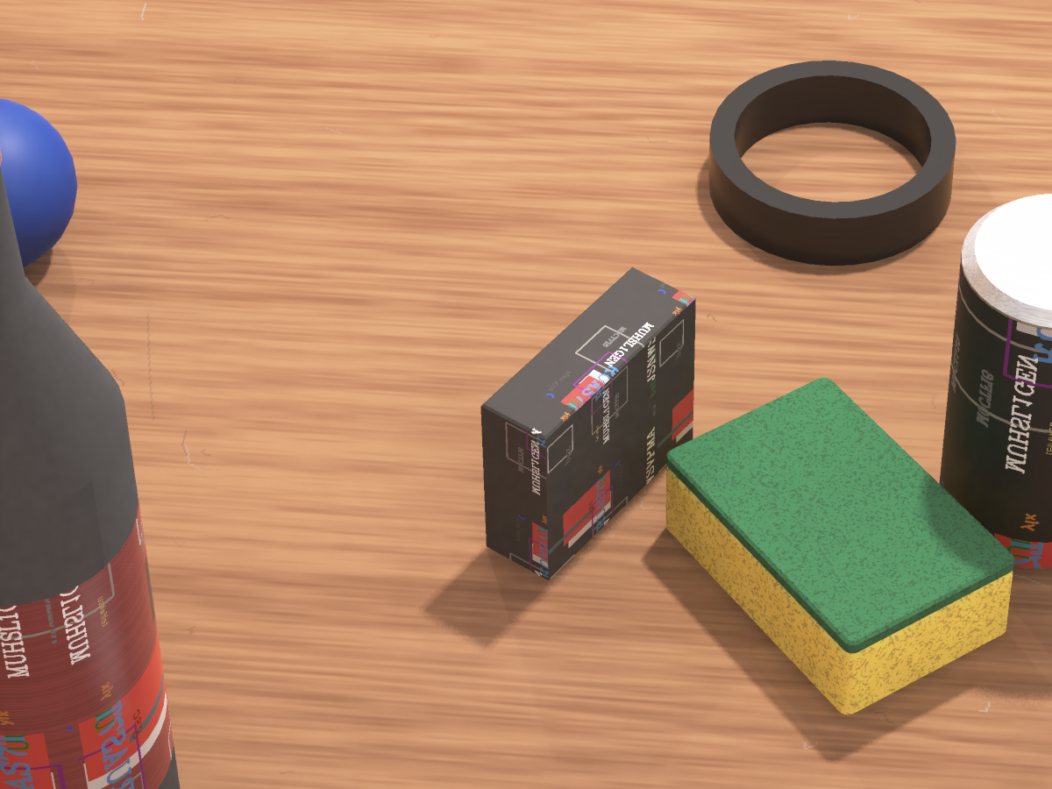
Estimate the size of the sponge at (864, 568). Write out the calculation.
True size ≈ 11.4 cm
Opposite edges: (727, 422), (951, 660)
Size in the image = √((951 - 727)² + (660 - 422)²) = 327 px
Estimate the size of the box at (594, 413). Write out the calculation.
True size ≈ 10.2 cm
Opposite edges: (485, 521), (694, 316)
Size in the image = √((694 - 485)² + (521 - 316)²) = 293 px
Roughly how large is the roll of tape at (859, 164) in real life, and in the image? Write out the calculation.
True size ≈ 9.3 cm
Opposite edges: (709, 152), (952, 173)
Size in the image = √((952 - 709)² + (173 - 152)²) = 244 px
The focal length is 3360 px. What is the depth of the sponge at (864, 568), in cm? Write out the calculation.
Depth = focal length · true size / size in the image = 3360 · 11.4 / 327 = 117.1 cm
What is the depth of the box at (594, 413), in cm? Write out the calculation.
Depth = focal length · true size / size in the image = 3360 · 10.2 / 293 = 117.0 cm
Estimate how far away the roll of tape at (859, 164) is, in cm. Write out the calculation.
Depth = focal length · true size / size in the image = 3360 · 9.3 / 244 = 128.1 cm
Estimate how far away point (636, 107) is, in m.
1.351
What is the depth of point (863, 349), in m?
1.248
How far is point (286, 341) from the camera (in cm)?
125.7
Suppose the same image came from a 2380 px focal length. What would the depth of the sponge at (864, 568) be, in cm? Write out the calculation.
Depth = focal length · true size / size in the image = 2380 · 11.4 / 327 = 83.0 cm
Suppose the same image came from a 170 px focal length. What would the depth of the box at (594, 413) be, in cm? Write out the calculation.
Depth = focal length · true size / size in the image = 170 · 10.2 / 293 = 5.9 cm
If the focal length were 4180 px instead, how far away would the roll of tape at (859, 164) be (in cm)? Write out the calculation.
Depth = focal length · true size / size in the image = 4180 · 9.3 / 244 = 159.3 cm
